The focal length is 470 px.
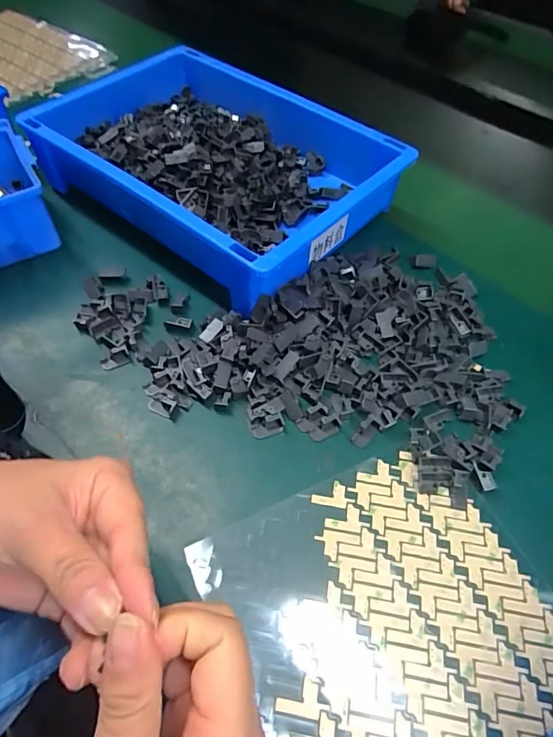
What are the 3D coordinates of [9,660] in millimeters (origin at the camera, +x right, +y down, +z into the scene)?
(-165, 180, 301)

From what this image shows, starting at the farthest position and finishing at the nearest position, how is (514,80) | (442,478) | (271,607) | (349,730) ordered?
(514,80) → (442,478) → (271,607) → (349,730)

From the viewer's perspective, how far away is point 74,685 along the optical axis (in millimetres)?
171

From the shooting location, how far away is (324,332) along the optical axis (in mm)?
369

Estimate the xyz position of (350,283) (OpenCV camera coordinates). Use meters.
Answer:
(0.061, -0.071, 0.388)

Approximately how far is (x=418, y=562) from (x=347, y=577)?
0.142ft

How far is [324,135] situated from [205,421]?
301 millimetres

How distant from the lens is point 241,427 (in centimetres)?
33.4

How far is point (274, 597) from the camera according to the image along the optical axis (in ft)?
0.899

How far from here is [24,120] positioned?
1.343ft

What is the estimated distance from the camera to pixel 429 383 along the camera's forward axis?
0.349m

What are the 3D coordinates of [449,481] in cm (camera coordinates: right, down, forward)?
(11.3, 7.3, 30.9)

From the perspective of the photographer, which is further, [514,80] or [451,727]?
[514,80]

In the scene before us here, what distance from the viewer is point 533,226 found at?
0.475 metres

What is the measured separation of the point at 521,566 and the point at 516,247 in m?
0.295

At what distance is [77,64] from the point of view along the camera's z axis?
57.9 cm

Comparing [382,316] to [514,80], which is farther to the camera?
[514,80]

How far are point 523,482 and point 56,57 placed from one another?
2.290ft

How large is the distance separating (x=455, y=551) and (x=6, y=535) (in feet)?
0.788

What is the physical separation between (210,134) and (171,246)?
4.68 inches

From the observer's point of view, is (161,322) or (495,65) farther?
(495,65)

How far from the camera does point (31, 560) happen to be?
0.183m

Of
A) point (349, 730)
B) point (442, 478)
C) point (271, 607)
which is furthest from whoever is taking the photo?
point (442, 478)
